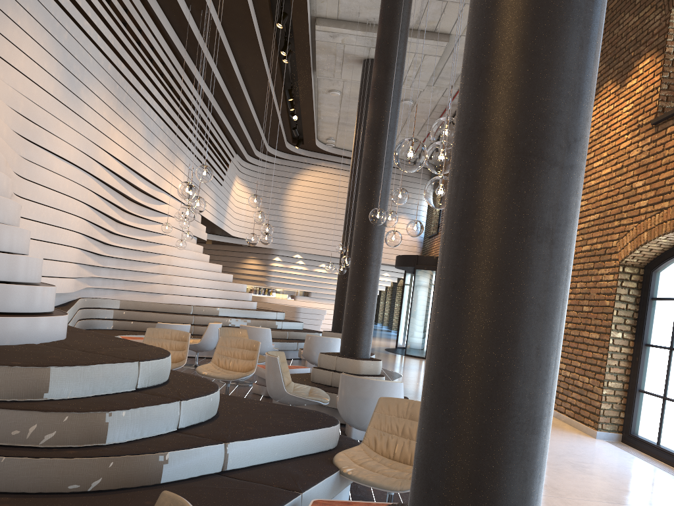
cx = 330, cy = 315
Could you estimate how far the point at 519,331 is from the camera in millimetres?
1525

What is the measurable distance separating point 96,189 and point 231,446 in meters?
5.26

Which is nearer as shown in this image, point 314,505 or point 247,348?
point 314,505

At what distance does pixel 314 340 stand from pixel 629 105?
5.38m

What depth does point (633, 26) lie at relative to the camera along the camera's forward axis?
24.9 ft

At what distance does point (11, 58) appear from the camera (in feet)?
16.4

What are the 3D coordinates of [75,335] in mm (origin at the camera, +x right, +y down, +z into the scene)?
(-1826, 142, 4157)

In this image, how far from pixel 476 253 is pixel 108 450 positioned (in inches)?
80.7

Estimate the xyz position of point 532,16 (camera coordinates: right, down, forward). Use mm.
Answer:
(525, -775, 1506)

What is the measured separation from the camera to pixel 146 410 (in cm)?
301

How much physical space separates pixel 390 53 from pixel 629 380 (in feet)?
16.3

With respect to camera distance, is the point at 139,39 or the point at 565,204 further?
the point at 139,39

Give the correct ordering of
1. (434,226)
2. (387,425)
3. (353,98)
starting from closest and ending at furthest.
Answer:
1. (387,425)
2. (353,98)
3. (434,226)

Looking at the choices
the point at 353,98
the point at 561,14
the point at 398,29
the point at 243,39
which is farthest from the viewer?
the point at 353,98

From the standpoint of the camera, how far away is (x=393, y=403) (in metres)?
3.99

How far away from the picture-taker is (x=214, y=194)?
564 inches

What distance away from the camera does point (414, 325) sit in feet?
51.8

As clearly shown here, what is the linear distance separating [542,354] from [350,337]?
538cm

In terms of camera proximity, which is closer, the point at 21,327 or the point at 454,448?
the point at 454,448

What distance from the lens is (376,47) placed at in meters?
6.89

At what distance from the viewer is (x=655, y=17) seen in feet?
23.3

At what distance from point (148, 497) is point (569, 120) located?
233 cm

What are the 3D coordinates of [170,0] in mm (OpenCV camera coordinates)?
(-2325, -4596, 8462)
